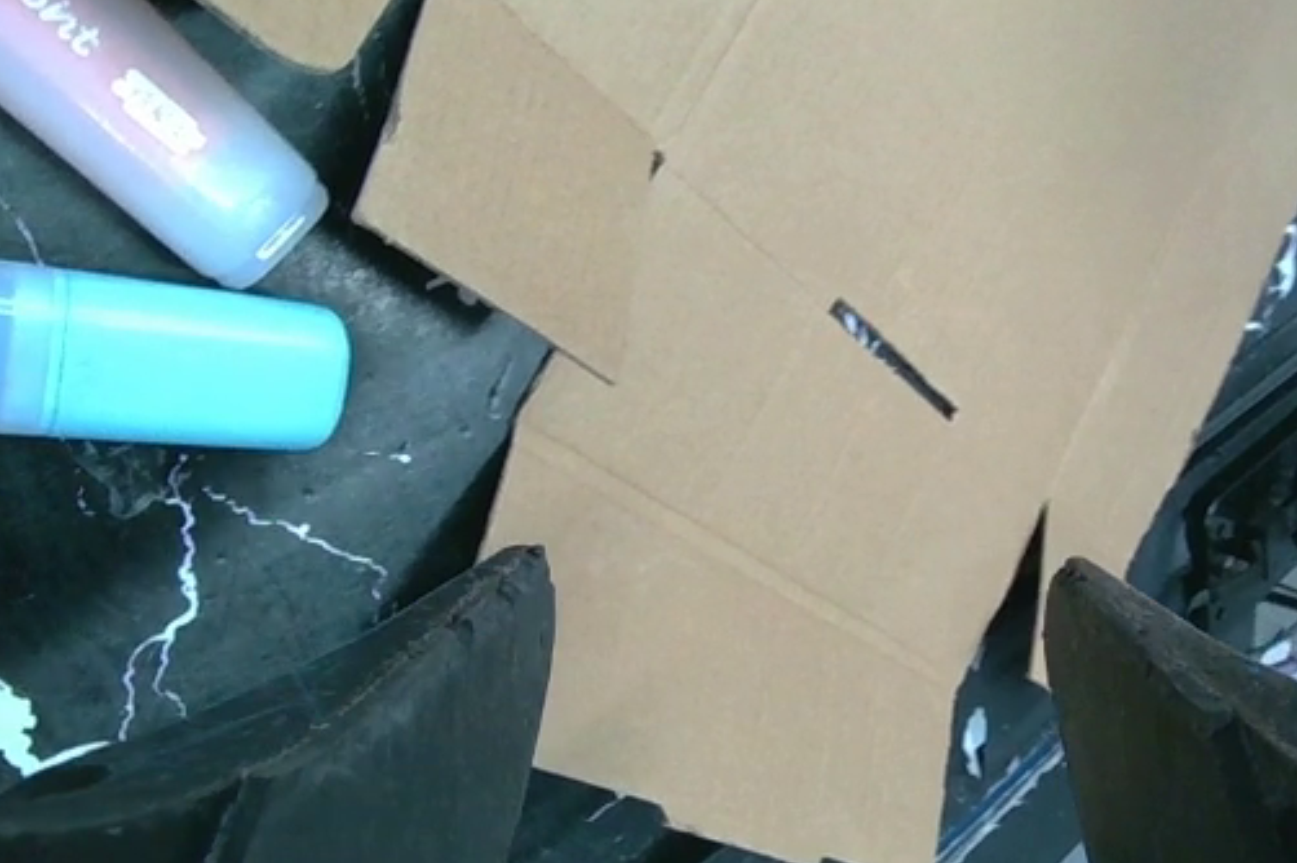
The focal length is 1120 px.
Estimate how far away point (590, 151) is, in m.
0.22
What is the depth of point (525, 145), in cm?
20.6
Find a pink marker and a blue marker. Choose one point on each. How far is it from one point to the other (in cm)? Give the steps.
Pink marker: at (73, 34), depth ≈ 14.6 cm
Blue marker: at (73, 344), depth ≈ 15.2 cm
Difference across the image ≈ 4.1 cm
Depth difference = 15.2 - 14.6 = 0.6 cm
Distance = √(difference across the image² + depth difference²) = √(4.1² + 0.6²) = 4.1 cm
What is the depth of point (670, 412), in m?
0.25
